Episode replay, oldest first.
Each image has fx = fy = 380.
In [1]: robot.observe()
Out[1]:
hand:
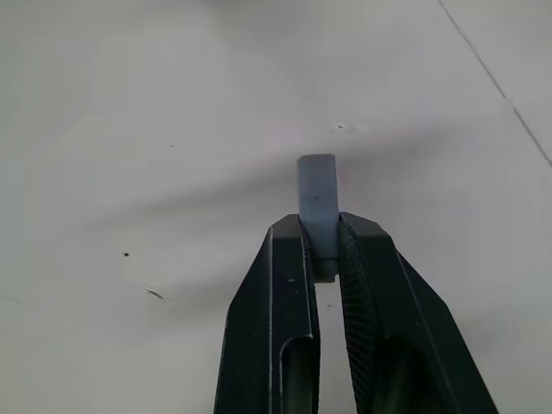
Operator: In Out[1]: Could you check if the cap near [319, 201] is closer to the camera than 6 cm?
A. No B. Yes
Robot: A. No
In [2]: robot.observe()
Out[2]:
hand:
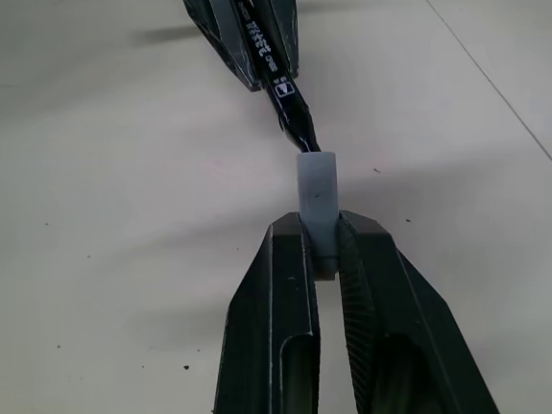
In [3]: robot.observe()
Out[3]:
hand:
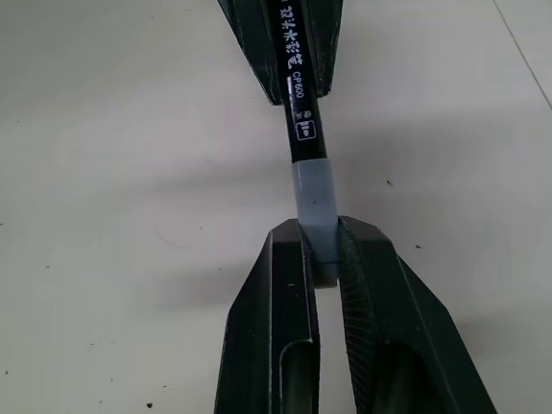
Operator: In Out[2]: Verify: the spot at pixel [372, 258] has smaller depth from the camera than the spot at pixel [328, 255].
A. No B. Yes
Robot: B. Yes
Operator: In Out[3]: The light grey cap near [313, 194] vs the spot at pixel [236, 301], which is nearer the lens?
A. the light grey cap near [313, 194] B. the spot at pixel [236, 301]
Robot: B. the spot at pixel [236, 301]
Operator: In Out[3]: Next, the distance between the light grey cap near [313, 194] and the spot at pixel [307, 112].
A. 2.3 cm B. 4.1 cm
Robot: A. 2.3 cm
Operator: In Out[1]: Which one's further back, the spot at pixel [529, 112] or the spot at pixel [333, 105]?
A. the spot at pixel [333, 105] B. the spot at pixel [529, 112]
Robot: B. the spot at pixel [529, 112]
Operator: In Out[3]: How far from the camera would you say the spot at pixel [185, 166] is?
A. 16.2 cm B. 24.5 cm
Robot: A. 16.2 cm
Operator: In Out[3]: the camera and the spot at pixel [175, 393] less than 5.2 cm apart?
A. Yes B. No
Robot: B. No
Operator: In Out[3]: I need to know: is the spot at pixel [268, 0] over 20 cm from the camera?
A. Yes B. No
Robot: B. No
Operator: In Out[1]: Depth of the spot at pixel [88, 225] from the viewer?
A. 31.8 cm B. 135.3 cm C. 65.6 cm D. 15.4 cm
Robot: D. 15.4 cm
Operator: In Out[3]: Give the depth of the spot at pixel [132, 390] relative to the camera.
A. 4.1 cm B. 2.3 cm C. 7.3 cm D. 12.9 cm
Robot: D. 12.9 cm
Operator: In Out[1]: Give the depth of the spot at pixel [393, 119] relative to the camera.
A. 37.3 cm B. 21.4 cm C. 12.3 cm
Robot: B. 21.4 cm
